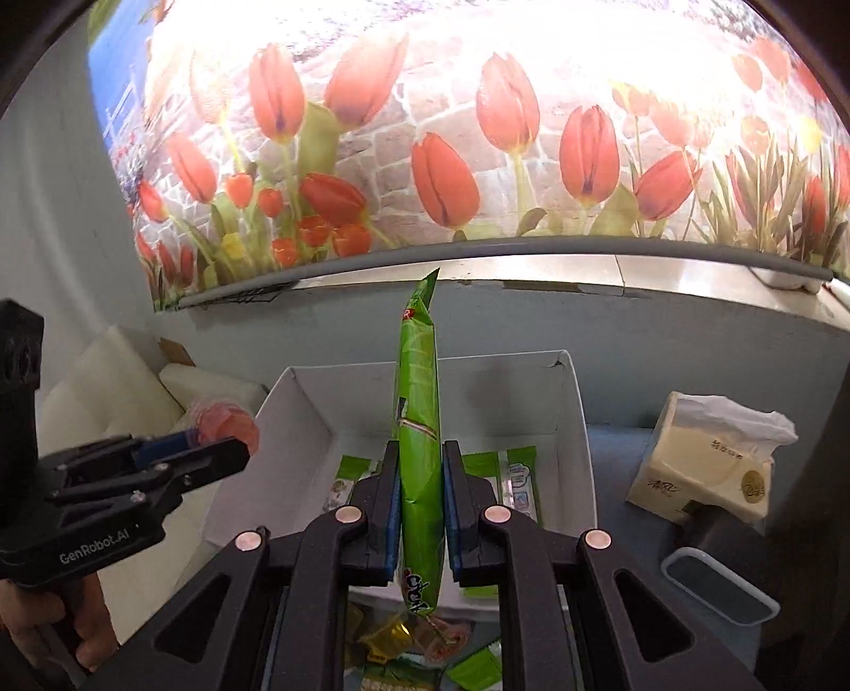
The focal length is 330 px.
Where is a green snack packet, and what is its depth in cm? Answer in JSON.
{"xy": [417, 399], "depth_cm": 11.5}
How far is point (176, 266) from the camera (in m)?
0.491
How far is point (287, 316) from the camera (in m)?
0.553
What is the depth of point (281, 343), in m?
0.614
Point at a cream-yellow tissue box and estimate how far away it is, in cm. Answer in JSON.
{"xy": [680, 476], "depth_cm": 18.7}
